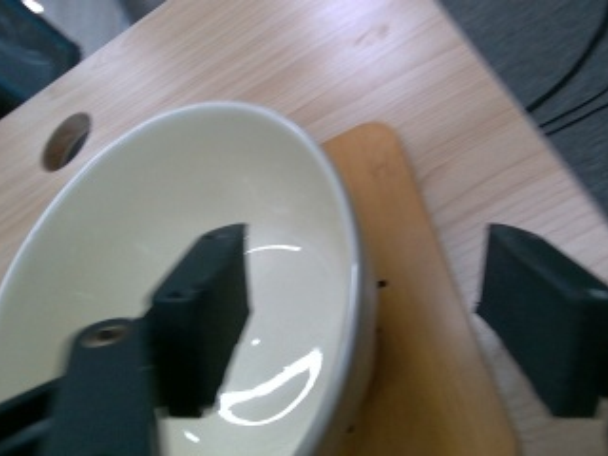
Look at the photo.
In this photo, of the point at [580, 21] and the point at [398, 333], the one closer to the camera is the point at [398, 333].
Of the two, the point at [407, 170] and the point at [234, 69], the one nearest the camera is the point at [407, 170].
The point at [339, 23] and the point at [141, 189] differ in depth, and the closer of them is the point at [141, 189].
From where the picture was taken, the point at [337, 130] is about 19.1 centimeters away.
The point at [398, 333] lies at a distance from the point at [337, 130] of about 9.8 centimeters.
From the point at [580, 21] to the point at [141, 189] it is 105.7 centimeters.
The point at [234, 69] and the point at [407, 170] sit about 13.8 centimeters from each other.
